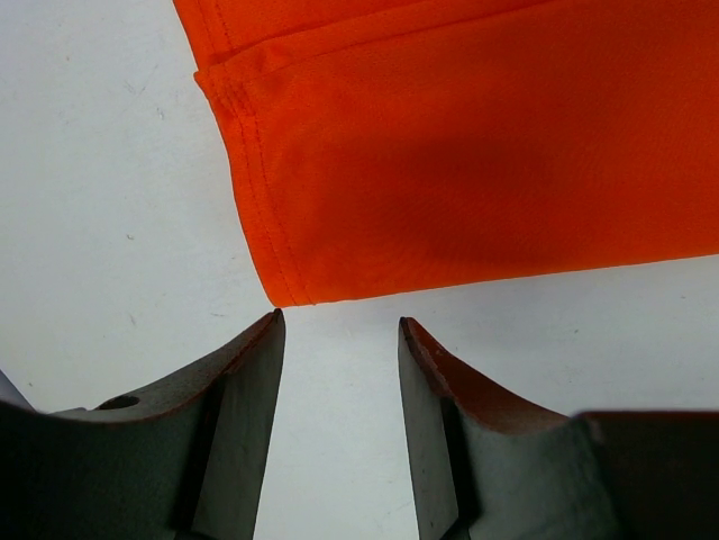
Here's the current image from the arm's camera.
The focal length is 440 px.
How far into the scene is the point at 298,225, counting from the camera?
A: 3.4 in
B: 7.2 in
B
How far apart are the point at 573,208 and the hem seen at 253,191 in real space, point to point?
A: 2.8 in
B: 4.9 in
B
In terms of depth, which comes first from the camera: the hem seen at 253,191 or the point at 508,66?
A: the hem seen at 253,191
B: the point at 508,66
B
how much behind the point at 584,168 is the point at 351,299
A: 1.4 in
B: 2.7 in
A
